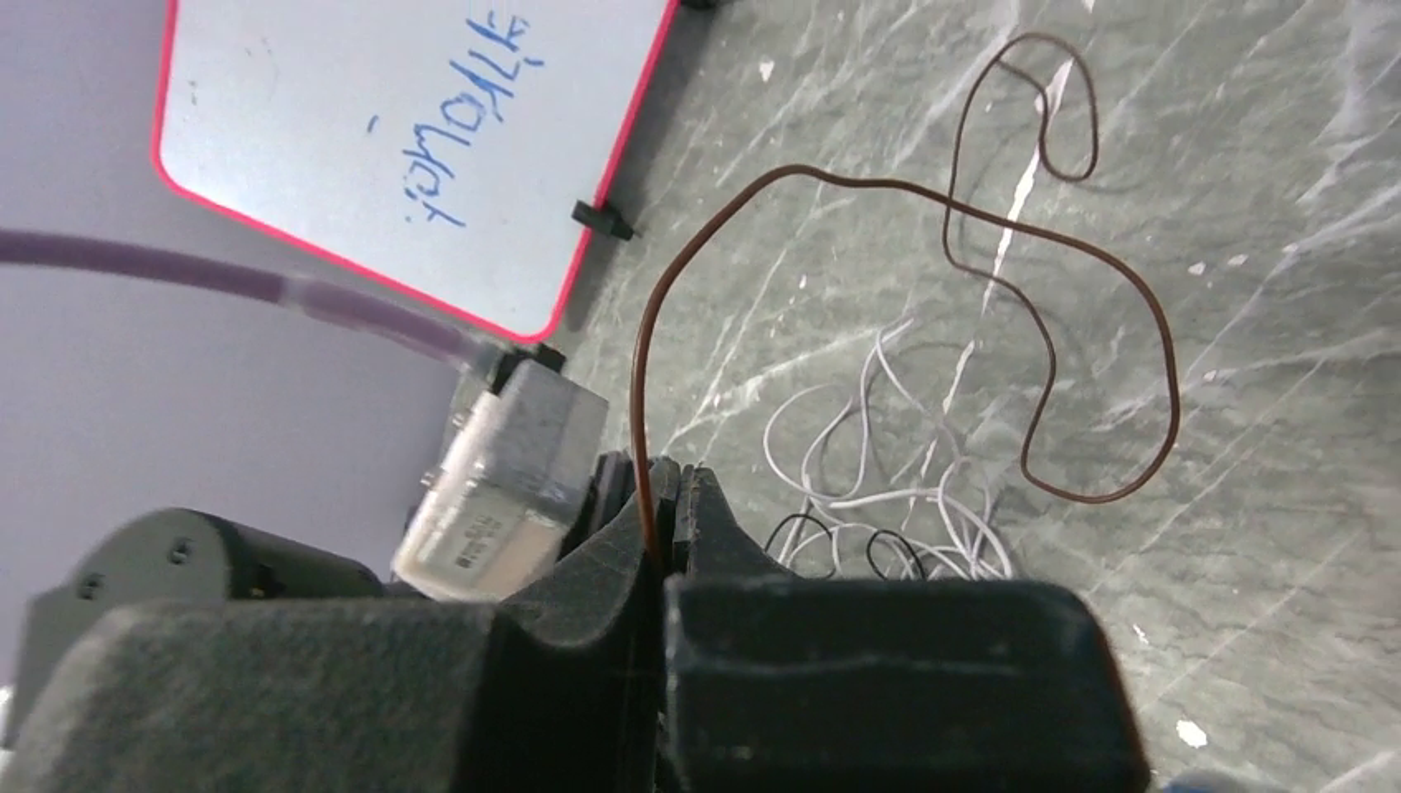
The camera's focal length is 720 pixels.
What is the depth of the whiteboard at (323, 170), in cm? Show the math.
Actual size ≈ 31.4 cm
Edge pixels: (159, 170), (612, 170)
Apparent size = 612 - 159 = 453 px
Distance from the camera = focal length * actual size / apparent size = 720 * 31.4 / 453 = 49.9 cm
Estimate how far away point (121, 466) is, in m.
0.571
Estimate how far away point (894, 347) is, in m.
0.316
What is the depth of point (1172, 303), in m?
0.236
